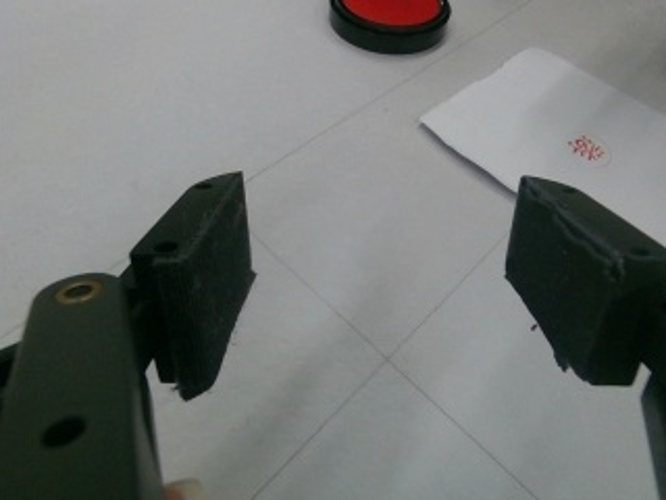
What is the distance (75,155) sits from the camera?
0.641ft

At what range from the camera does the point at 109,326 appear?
67 mm

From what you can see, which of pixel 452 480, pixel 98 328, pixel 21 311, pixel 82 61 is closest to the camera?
pixel 98 328

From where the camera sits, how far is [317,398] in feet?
0.471

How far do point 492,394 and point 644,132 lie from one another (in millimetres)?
169

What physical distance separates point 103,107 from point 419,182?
0.491 ft

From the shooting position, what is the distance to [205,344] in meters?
0.081

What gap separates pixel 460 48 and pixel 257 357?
0.682 feet

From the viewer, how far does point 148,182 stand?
0.189 metres

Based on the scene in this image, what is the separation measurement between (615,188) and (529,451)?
0.420 feet

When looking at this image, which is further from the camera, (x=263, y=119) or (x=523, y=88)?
(x=523, y=88)

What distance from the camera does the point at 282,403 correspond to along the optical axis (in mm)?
142

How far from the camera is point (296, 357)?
5.94 inches

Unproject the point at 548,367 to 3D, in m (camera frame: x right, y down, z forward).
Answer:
(0.074, 0.041, 0.152)

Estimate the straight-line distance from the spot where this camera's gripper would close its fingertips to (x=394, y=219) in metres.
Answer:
0.080

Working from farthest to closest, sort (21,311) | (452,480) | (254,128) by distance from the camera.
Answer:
(254,128)
(21,311)
(452,480)

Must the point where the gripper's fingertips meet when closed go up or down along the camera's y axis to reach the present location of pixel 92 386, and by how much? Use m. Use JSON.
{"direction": "down", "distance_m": 0.021}

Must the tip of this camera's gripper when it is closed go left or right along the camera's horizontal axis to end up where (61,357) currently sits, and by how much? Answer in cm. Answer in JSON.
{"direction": "left", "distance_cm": 4.5}

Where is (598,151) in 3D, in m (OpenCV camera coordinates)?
(0.128, -0.048, 0.212)

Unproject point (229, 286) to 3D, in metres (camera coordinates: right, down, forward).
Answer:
(-0.021, 0.008, 0.095)

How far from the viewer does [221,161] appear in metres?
0.198

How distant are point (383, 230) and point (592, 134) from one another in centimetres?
12.4

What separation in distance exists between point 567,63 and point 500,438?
8.50 inches

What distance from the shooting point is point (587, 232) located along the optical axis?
0.080m

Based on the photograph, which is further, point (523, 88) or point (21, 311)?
point (523, 88)

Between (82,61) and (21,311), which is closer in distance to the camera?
(21,311)

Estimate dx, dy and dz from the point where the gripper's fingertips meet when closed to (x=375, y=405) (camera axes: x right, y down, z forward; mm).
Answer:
(5, 54, 36)
